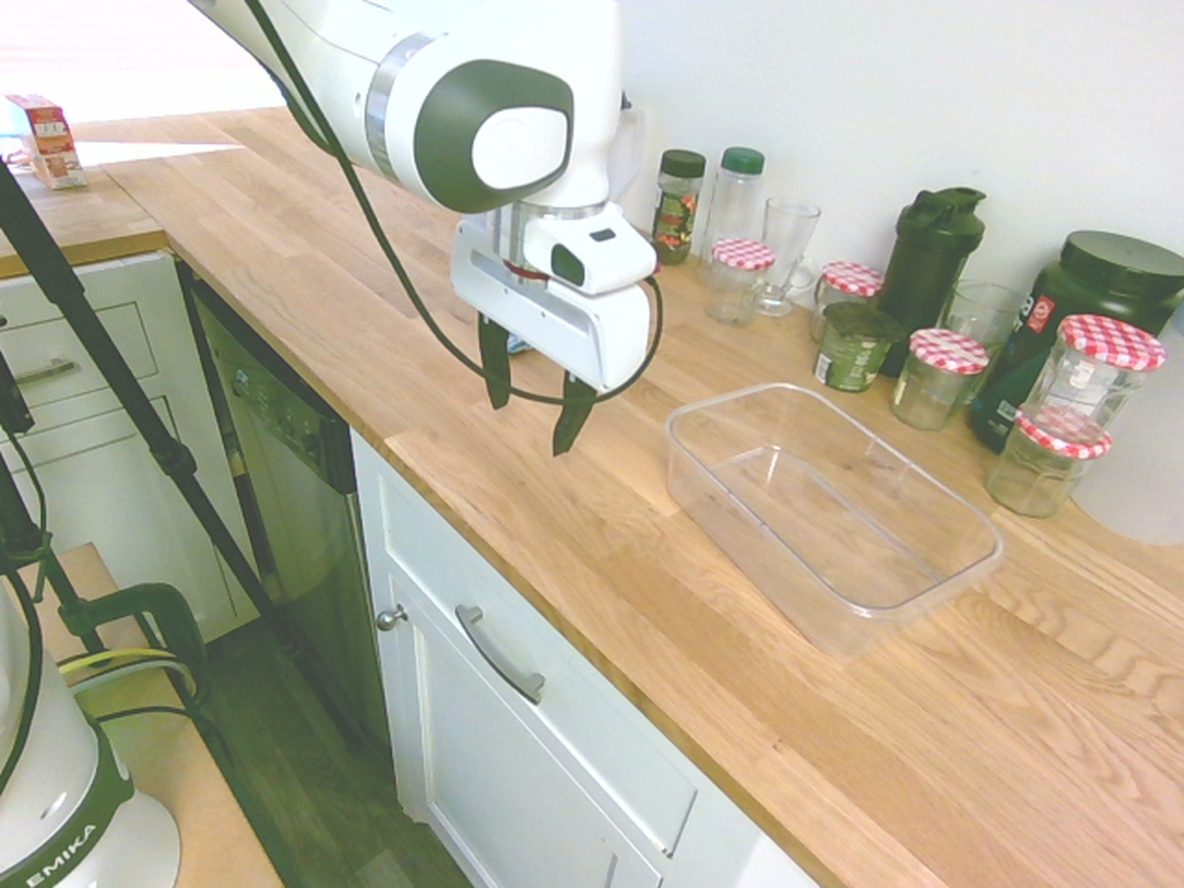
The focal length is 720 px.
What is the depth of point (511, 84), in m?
0.394
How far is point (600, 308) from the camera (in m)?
0.500
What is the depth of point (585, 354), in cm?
53.9
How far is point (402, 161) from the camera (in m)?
0.413
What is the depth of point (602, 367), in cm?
53.0
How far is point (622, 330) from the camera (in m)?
0.512
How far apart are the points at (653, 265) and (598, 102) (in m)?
0.114
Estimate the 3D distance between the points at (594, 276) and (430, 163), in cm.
13.1
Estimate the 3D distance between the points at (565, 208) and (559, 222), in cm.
1.1
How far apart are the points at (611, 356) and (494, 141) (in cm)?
17.0
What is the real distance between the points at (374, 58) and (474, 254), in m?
0.198
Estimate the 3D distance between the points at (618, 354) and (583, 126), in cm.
15.1
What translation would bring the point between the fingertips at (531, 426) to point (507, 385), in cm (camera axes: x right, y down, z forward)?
-2.3, -3.8, 1.0
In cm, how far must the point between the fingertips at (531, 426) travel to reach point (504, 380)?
4.9
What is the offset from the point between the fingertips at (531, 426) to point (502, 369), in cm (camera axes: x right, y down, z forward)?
-2.6, -5.1, -0.8
